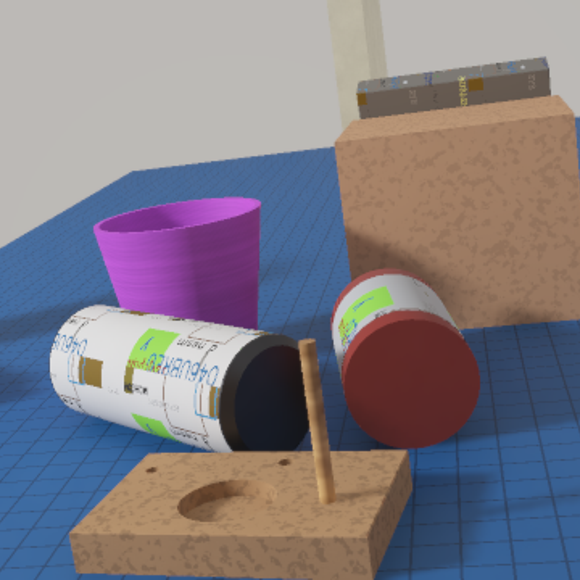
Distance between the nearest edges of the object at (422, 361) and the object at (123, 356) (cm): 1.0
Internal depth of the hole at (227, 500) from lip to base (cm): 0.6
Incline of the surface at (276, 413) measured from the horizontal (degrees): 90
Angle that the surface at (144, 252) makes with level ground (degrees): 81
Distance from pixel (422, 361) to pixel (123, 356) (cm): 13.0
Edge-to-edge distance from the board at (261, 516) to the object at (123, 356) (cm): 0.6
